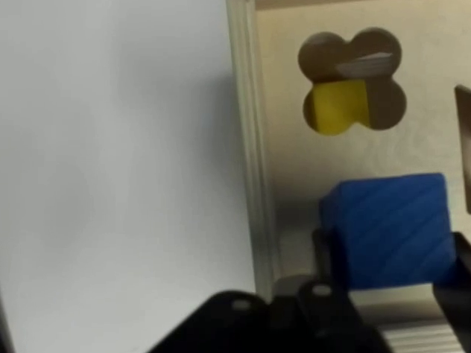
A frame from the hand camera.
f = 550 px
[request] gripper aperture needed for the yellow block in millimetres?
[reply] roughly 21 millimeters
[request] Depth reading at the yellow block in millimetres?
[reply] roughly 205 millimeters
